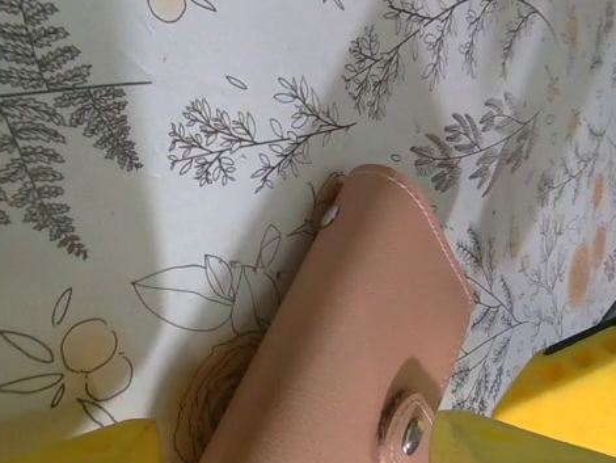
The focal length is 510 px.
* **the card holder seen at [347, 370] depth from viewpoint:** 11.5 cm
* **which farther the spot at [207, 102] or the spot at [55, 72]:** the spot at [207, 102]
* **the spot at [102, 151] z-depth:** 9.1 cm
* **farthest of the spot at [122, 186] and the spot at [590, 13]:** the spot at [590, 13]
